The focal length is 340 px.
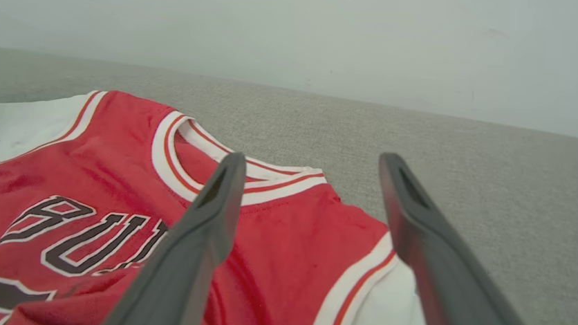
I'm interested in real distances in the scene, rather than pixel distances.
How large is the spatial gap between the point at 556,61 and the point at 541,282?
407 mm

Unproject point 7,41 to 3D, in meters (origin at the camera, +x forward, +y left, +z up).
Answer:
(0.724, 0.605, 0.259)

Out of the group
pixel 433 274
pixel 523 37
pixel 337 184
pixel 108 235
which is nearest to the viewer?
pixel 433 274

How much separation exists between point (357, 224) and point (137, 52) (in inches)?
23.26

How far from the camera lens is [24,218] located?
0.648 feet

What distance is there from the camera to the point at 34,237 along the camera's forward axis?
0.188 m

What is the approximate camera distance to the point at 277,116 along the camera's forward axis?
35.8 cm

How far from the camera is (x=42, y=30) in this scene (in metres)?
0.681

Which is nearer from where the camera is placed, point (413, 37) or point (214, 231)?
point (214, 231)

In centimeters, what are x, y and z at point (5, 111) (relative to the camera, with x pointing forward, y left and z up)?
(34.0, 28.2, 5.1)

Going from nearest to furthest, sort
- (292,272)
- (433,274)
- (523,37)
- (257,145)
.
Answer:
(433,274)
(292,272)
(257,145)
(523,37)

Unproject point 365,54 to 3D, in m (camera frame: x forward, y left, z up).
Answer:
(0.532, -0.124, 0.176)

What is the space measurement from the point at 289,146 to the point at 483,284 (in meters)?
0.252

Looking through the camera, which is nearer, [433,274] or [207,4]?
[433,274]

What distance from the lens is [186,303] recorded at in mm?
69

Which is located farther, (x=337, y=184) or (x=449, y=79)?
(x=449, y=79)

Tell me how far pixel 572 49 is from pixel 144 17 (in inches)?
27.19

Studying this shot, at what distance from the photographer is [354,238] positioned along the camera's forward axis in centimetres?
22.0

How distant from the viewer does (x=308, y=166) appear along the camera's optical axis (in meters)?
0.276

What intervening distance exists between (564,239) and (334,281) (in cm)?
18.8

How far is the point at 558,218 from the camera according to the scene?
25.5 cm

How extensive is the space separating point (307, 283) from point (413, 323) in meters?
0.063

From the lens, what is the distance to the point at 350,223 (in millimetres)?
230
